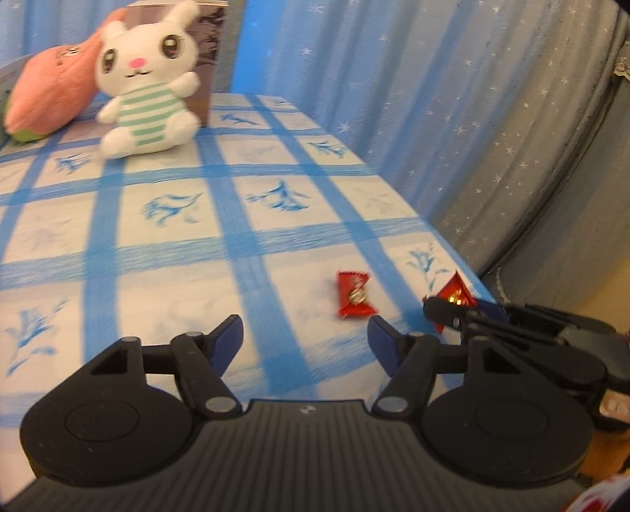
How far is point (x=141, y=177) from me, looking through this camera? I need it in centimetres.

26.6 cm

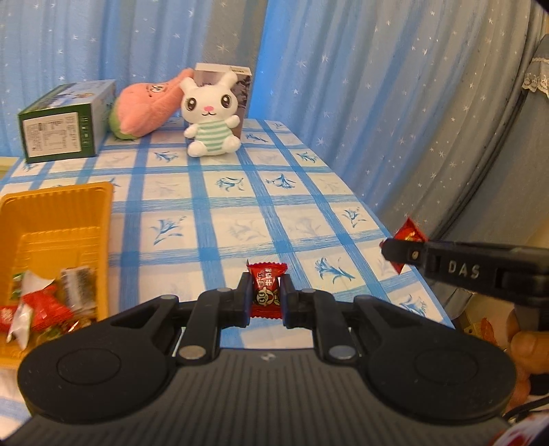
How far is point (x=52, y=222) from me, looking through this camera? I need it in centimetres.

29.8 cm

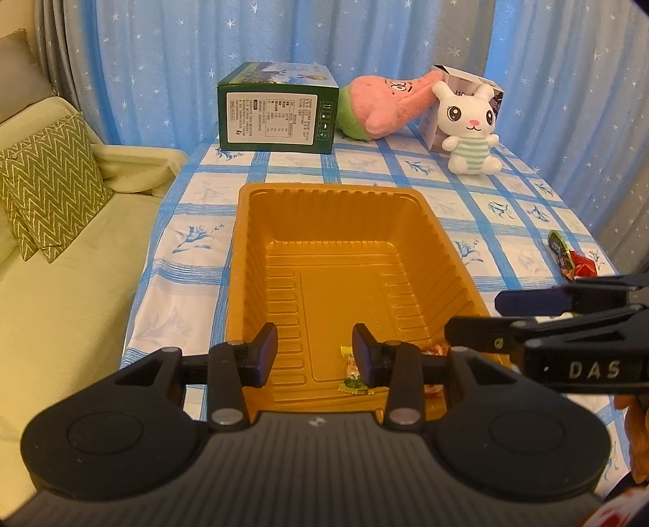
How far is point (x=455, y=31) from me, looking through this camera? I need it in centimetres.

53.3 cm

